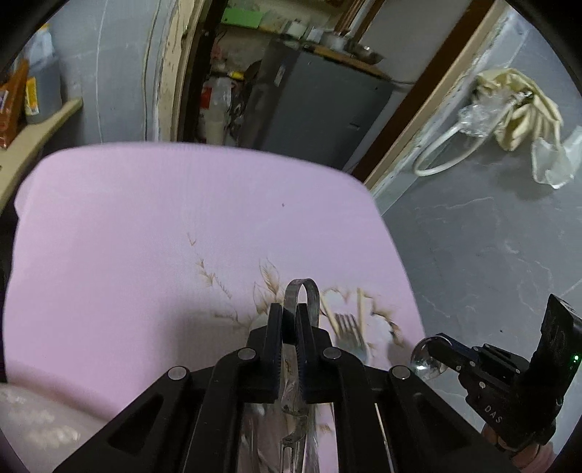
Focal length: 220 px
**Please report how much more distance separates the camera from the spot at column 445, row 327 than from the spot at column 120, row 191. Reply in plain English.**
Roughly 40.7cm farther from the camera.

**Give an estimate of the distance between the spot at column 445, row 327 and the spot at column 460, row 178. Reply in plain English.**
Close to 49.1cm.

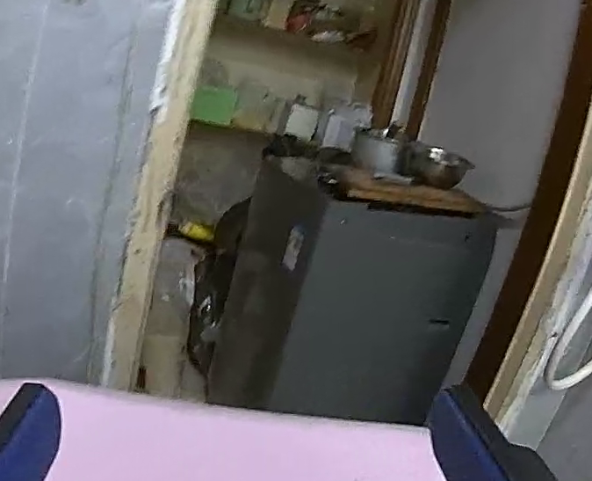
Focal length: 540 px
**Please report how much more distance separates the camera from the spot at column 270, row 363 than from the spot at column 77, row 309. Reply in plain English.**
Roughly 57.7cm farther from the camera.

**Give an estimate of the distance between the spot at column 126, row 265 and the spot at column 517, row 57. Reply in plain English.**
Close to 118.8cm.

